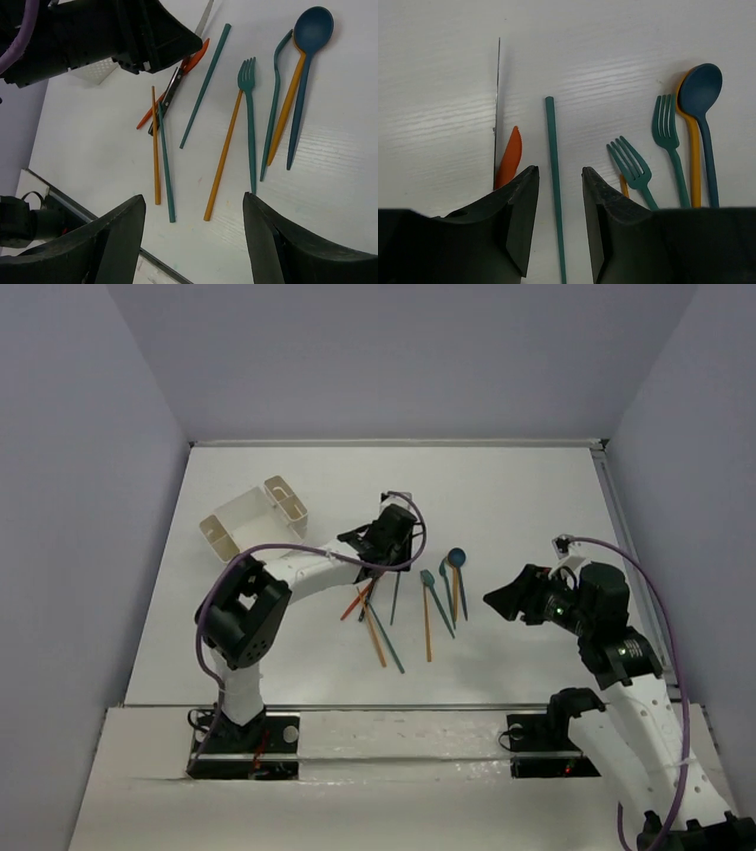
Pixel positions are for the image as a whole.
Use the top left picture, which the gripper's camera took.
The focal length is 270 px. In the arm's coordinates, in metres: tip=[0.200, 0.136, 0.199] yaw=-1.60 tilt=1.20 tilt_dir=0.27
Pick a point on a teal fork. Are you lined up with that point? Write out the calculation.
Teal fork: at (247, 70)
Where the gripper would land if lowered straight down: (299, 210)
Error right in the picture ≈ -0.043 m
Error up in the picture ≈ 0.173 m
Picture right, in the arm's axes = (cos(yaw), sin(yaw)) = (cos(-1.60), sin(-1.60)) = (-0.029, -1.000)
Picture up, in the arm's axes = (-sin(yaw), cos(yaw)) = (1.000, -0.029)
Move = error right × picture right + error up × picture up = -0.043 × (-0.029, -1.000) + 0.173 × (1.000, -0.029) = (0.174, 0.038) m
Target = tip + move = (0.200, 0.136) + (0.174, 0.038) = (0.374, 0.174) m
Distance to move = √(0.174² + 0.038²) = 0.178 m
Lined up (within 0.02 m)? 0.178 ≥ 0.02, so no
